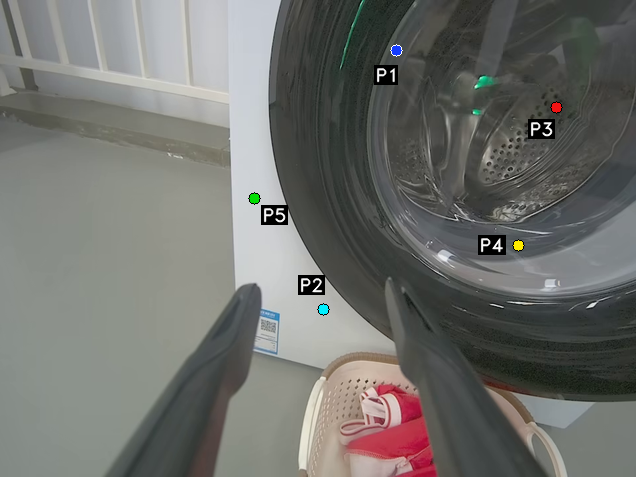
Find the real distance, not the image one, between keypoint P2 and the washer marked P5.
I get 0.18 metres.
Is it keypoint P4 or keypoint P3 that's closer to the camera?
I'd say keypoint P3.
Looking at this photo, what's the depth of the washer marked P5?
Maybe 0.38 metres.
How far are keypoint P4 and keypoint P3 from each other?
It's about 0.15 metres.
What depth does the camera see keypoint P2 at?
Keypoint P2 sits about 0.45 metres away.
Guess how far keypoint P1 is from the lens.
I'd estimate 0.28 metres.
